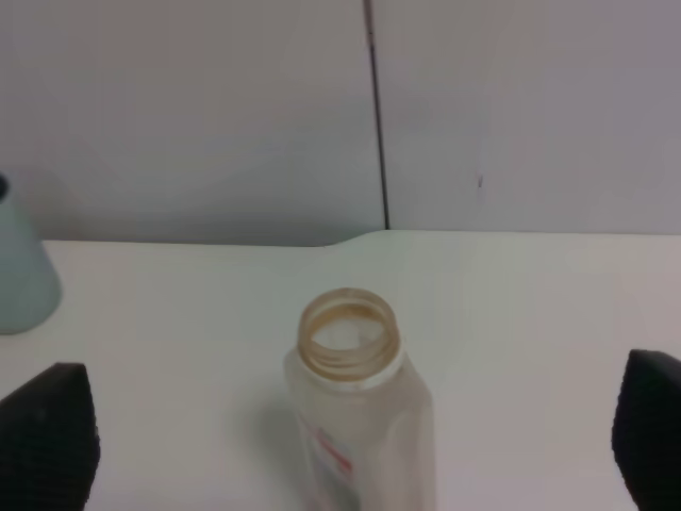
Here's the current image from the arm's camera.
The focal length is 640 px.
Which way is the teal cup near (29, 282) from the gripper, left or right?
The teal cup near (29, 282) lies to the gripper's left.
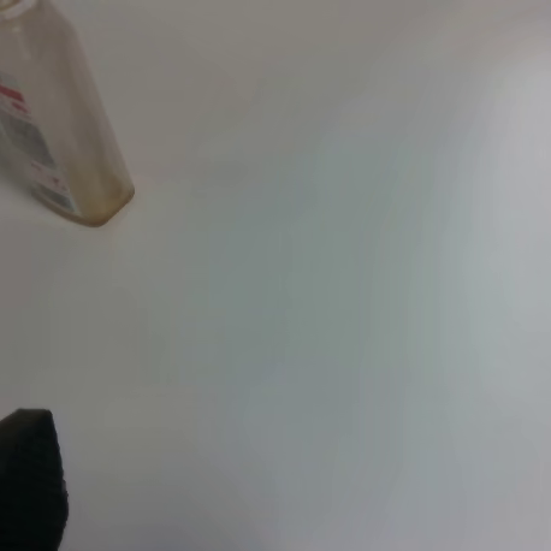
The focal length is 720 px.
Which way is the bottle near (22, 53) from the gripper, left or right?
The bottle near (22, 53) lies to the gripper's left.
